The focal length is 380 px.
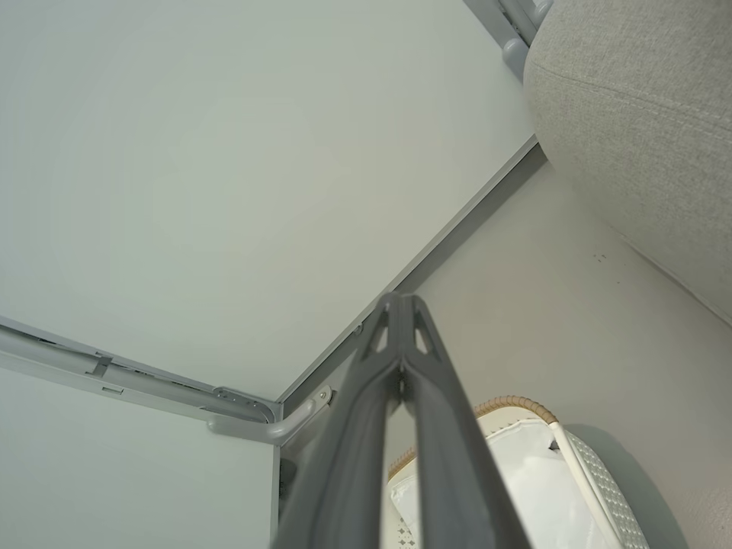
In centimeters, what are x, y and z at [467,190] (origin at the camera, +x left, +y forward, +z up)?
(-19.7, 70.8, 16.2)

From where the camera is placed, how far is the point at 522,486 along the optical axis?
1.430 feet

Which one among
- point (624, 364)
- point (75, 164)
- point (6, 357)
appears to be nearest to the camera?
point (624, 364)

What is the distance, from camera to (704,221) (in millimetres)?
203

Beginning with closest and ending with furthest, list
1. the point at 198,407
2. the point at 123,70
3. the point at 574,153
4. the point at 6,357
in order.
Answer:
the point at 574,153 → the point at 123,70 → the point at 6,357 → the point at 198,407

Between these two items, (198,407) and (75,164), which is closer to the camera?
(75,164)

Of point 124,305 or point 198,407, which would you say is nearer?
point 124,305

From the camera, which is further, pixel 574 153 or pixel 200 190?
pixel 200 190

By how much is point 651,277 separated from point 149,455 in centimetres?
87.5

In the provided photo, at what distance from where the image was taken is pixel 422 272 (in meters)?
0.875

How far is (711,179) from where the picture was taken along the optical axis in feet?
0.612

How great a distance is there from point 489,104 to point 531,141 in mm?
115

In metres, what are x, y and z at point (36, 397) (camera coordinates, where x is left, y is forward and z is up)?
(0.562, 0.649, -0.210)

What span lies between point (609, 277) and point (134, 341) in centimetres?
90.2

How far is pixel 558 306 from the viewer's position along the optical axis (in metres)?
0.556

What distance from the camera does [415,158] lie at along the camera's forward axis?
25.97 inches

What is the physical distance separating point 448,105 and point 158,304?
668mm

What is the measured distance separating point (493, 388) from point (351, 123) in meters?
0.486

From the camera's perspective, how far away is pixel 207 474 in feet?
2.436

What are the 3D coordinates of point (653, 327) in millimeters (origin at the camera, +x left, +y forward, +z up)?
(-356, 438, -66)

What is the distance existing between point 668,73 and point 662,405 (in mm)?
366

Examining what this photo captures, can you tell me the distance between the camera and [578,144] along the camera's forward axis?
300 mm

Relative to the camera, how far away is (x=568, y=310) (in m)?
0.538
